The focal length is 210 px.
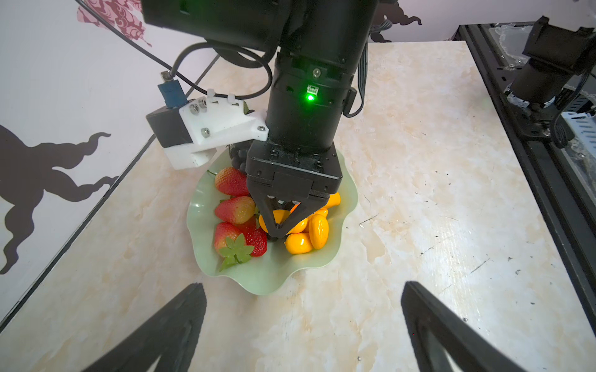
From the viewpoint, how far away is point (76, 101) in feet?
1.27

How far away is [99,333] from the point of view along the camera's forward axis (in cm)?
27.0

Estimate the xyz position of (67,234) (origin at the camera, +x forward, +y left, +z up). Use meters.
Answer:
(0.375, 0.422, -0.098)

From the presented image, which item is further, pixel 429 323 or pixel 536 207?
pixel 536 207

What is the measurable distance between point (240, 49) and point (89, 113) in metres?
0.48

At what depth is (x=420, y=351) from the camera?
80 mm

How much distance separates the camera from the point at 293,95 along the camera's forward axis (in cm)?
13.5

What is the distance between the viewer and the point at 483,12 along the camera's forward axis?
1.799ft

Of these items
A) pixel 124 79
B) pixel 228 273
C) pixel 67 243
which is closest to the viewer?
pixel 228 273

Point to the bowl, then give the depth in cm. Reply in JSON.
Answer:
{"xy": [200, 206], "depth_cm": 29.4}

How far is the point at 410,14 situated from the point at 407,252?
2.061 feet

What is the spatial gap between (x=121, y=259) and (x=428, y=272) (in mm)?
444

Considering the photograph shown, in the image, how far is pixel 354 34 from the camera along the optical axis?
11.9 centimetres

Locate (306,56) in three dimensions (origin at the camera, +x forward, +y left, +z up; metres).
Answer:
(0.122, -0.003, 0.066)

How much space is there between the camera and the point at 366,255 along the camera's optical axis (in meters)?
0.28

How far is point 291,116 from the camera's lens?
141mm

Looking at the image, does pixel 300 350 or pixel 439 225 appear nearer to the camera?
pixel 300 350

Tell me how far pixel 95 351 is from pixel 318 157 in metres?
0.36
